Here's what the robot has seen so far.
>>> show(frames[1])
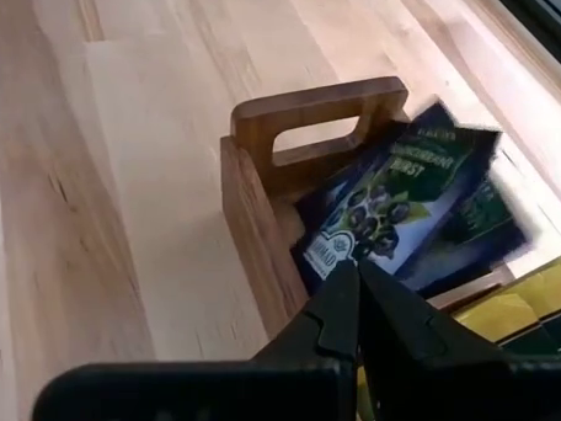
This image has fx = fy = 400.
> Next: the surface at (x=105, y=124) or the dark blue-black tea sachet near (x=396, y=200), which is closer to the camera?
The dark blue-black tea sachet near (x=396, y=200).
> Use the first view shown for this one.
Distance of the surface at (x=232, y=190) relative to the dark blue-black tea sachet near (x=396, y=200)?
6.0 cm.
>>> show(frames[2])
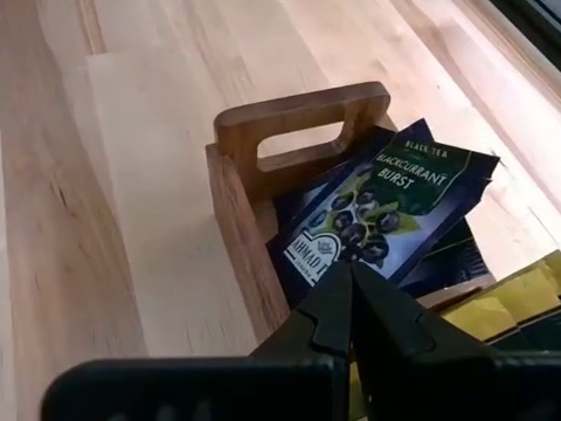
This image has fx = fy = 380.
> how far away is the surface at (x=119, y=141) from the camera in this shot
20.3 cm.
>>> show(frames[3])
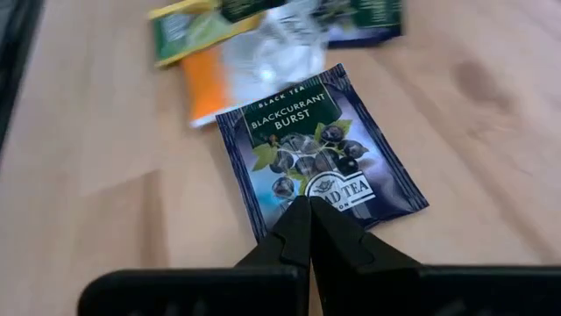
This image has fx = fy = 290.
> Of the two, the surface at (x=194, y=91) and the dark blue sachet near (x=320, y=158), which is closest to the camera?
The dark blue sachet near (x=320, y=158).
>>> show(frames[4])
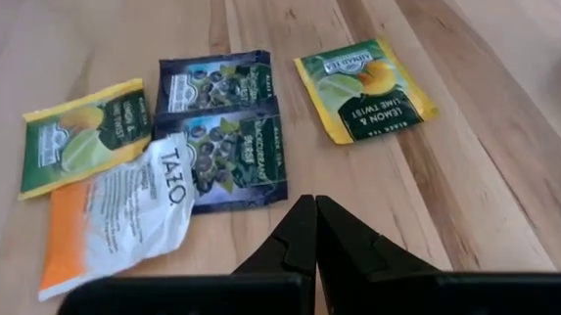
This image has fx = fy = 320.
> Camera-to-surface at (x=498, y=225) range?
14.9 cm.
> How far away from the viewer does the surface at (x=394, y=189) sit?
16.3 cm.
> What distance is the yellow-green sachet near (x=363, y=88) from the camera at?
19.5 cm.
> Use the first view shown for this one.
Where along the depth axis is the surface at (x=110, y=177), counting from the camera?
19.1 cm.
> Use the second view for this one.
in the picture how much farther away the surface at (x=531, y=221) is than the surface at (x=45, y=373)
5.0 cm.
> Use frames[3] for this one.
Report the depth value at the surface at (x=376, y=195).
10.0 cm.
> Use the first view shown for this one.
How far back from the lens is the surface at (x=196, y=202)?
18.8 cm.
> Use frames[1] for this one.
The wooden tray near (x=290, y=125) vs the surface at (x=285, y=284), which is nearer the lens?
The surface at (x=285, y=284).
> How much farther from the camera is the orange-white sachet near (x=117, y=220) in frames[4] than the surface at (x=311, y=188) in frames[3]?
5.5 cm.
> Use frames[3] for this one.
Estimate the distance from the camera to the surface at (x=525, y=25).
13.7 cm.
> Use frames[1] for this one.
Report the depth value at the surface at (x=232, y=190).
15.2 cm.
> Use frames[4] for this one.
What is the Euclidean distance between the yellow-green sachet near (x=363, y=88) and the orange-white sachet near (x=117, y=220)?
15.6 cm.
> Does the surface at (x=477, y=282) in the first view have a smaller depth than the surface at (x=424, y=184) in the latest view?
Yes.
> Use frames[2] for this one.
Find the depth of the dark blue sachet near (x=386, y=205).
12.2 cm.
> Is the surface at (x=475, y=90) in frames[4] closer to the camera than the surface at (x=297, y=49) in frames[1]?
Yes.
